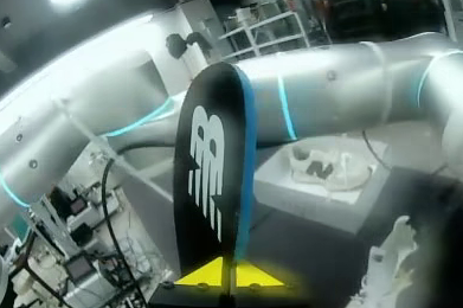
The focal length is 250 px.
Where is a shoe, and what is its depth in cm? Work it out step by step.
Pixel: (333, 169)
Opposite edges: (328, 188), (332, 149)
Size in the image = sqrt((332 - 328)^2 + (188 - 149)^2) = 39 px
Actual size ≈ 12.1 cm
Depth = focal length * actual size / size in the image = 250 * 12.1 / 39 = 77.6 cm
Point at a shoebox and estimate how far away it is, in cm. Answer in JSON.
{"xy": [339, 209], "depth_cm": 55.9}
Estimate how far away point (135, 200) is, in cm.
130.2
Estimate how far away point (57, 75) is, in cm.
346.0
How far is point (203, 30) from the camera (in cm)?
462.9
